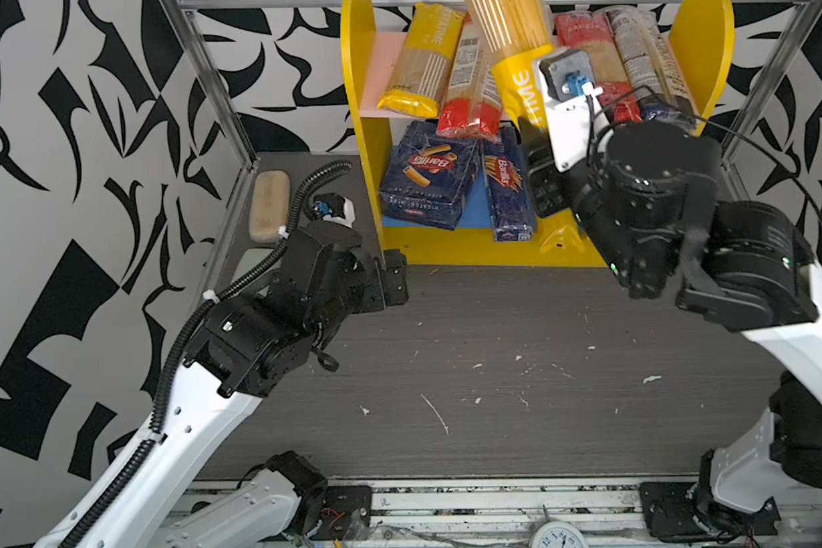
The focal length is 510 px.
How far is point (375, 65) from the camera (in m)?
0.785
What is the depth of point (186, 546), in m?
0.492
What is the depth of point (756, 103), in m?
1.133
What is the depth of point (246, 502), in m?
0.577
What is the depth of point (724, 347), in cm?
65.0
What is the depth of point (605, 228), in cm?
37.3
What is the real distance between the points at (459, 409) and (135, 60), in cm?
81.1
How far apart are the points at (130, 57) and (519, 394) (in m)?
0.878
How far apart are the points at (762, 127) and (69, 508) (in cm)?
131.0
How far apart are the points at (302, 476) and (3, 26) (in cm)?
67.0
